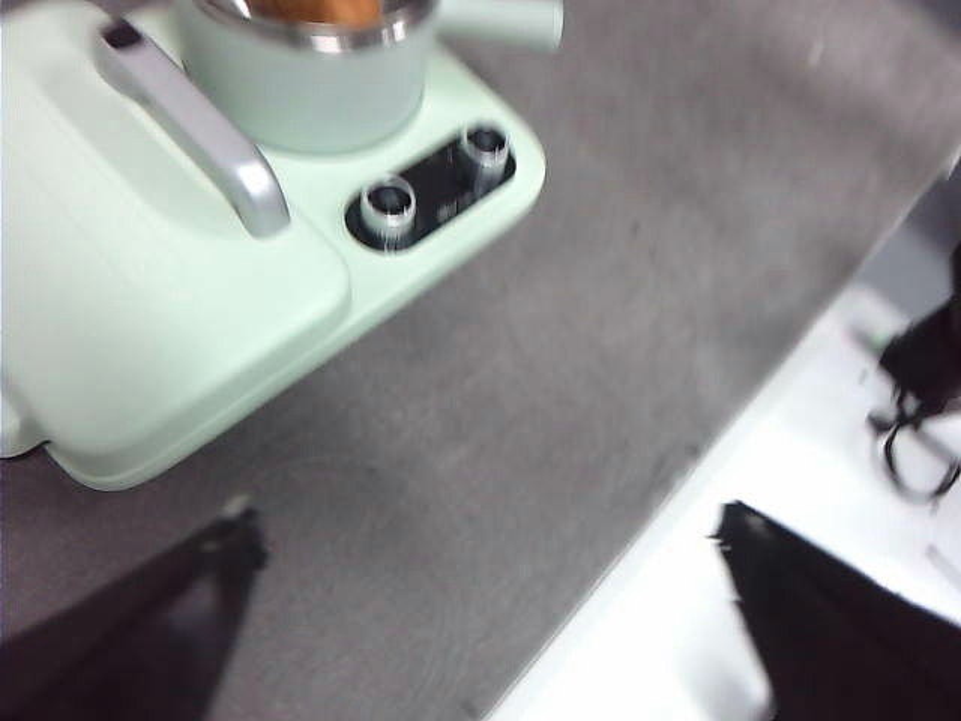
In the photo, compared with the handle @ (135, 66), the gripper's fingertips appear lower.
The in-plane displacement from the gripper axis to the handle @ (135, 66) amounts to 18.1 centimetres to the left and 8.9 centimetres up.
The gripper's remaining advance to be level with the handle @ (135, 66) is 27.1 centimetres.
